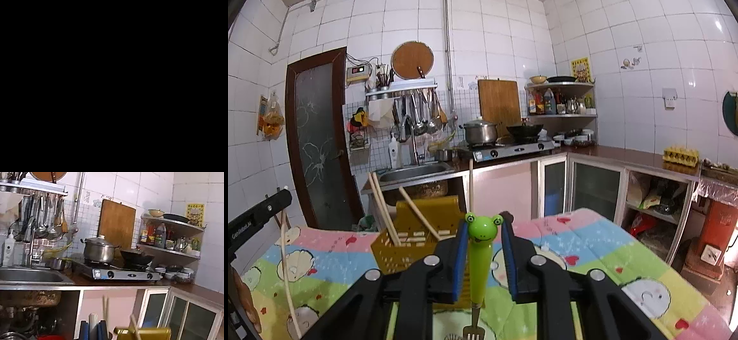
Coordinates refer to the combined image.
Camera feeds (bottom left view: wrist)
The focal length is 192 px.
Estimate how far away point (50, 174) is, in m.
1.397
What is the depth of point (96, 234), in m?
1.793
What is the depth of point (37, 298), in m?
1.120
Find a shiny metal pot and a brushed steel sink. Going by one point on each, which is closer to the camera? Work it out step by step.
Shiny metal pot: pixel (99, 249), depth ~ 139.5 cm
Brushed steel sink: pixel (28, 275), depth ~ 123.0 cm
Comparison: 123.0 < 139.5
Closer: brushed steel sink
